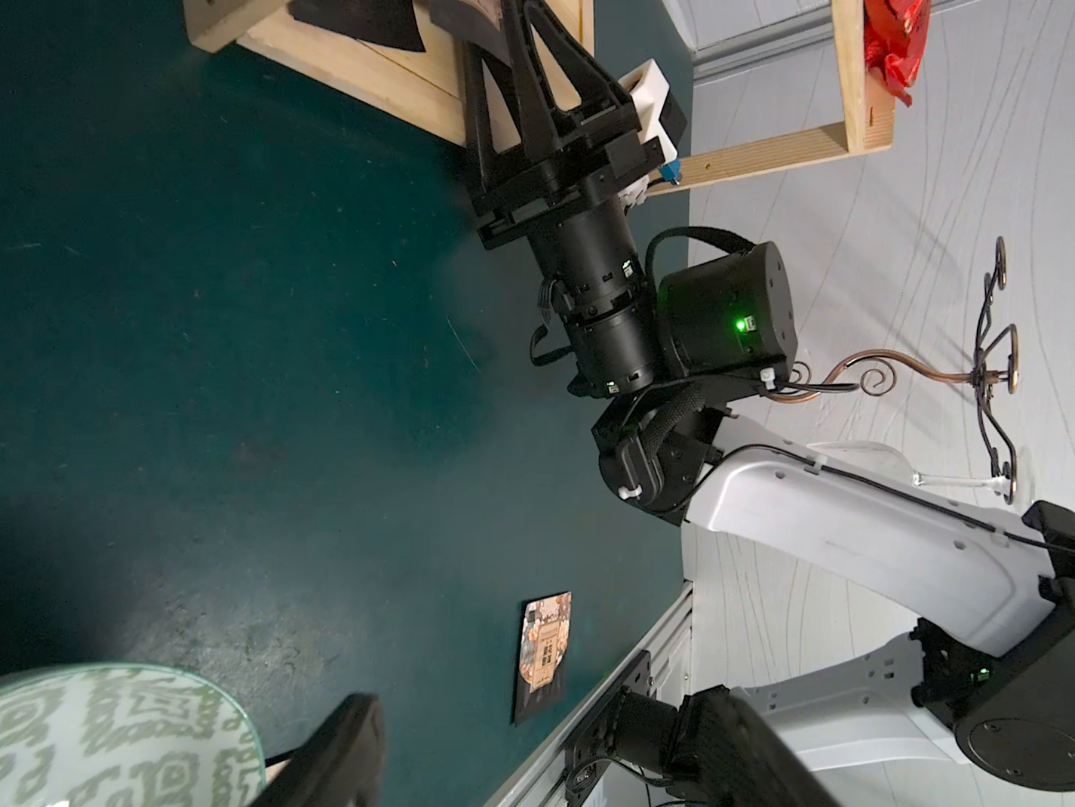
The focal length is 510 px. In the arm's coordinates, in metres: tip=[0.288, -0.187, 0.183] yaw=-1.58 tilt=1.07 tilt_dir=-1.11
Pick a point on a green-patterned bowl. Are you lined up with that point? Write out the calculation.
Green-patterned bowl: at (58, 784)
Going straight down, the gripper lands at: (140, 570)
Gap right in the picture ~ -0.027 m
Gap up in the picture ~ -0.056 m
Picture right, in the arm's axes = (cos(yaw), sin(yaw)) = (cos(-1.58), sin(-1.58)) = (-0.009, -1.000)
Picture up, in the arm's axes = (-sin(yaw), cos(yaw)) = (1.000, -0.009)
Move = gap right * picture right + gap up * picture up = -0.027 * (-0.009, -1.000) + (-0.056) * (1.000, -0.009) = (-0.056, 0.028) m
Goal = tip + move = (0.288, -0.187) + (-0.056, 0.028) = (0.232, -0.159) m
Distance to move = sqrt((-0.056)**2 + 0.028**2) = 0.063 m
Lined up (within 0.02 m)? 0.063 >= 0.02, so no
